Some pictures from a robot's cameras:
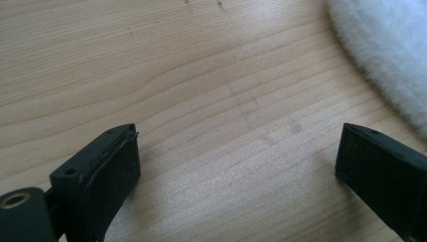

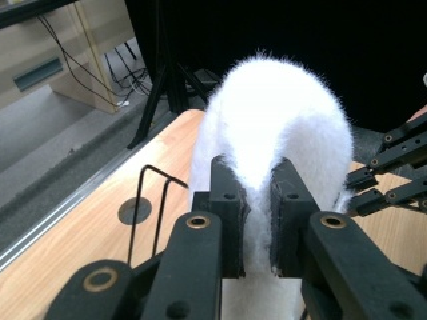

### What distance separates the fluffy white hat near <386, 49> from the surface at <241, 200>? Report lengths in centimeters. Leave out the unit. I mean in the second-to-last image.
12.4

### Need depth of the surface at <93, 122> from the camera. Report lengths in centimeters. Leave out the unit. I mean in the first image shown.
12.1

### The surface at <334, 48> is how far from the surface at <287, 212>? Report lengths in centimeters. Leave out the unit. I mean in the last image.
130.1

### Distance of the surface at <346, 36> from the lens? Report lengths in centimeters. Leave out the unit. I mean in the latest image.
113.1

